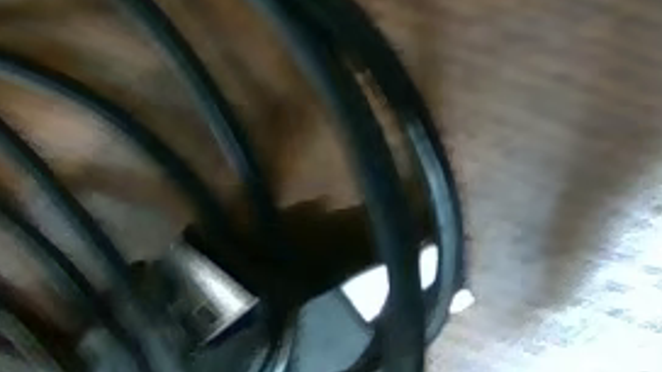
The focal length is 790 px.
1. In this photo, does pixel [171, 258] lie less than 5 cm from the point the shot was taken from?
No.
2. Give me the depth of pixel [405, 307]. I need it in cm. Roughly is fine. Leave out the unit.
10
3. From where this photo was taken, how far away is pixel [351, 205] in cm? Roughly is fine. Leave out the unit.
10
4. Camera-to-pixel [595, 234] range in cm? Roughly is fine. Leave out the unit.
10
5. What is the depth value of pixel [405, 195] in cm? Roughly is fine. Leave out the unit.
10
